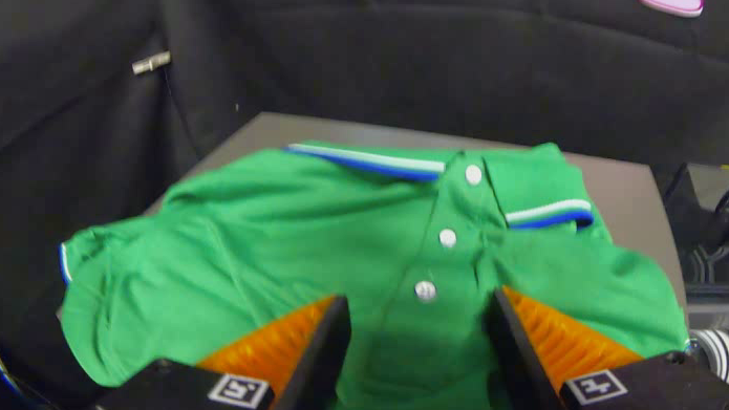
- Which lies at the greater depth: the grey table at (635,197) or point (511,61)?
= point (511,61)
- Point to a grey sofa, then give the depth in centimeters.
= no grey sofa visible
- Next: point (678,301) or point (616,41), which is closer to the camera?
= point (678,301)
